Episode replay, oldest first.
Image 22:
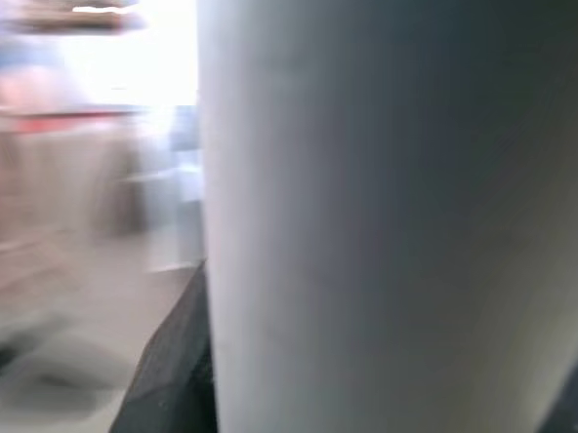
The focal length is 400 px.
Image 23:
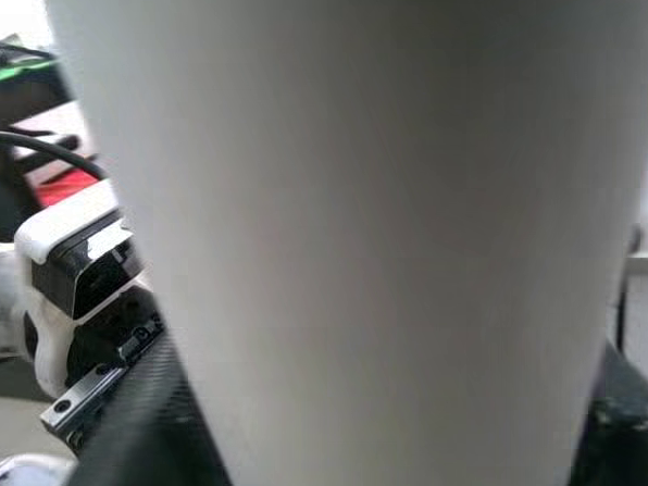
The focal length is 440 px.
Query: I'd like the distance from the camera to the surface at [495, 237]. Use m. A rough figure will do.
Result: It's roughly 0.05m from the lens.
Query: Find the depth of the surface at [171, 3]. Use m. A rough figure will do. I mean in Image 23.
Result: 0.04m from the camera.
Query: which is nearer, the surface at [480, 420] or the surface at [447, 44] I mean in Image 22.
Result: The surface at [447, 44] is the nearer one.
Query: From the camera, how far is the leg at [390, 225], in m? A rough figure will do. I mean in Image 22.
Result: Roughly 0.05m from the viewpoint.
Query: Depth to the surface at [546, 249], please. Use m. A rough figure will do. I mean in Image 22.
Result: The camera is 0.05m from the surface at [546, 249].
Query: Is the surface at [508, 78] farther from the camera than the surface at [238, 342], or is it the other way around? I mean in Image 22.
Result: The surface at [238, 342] is farther.
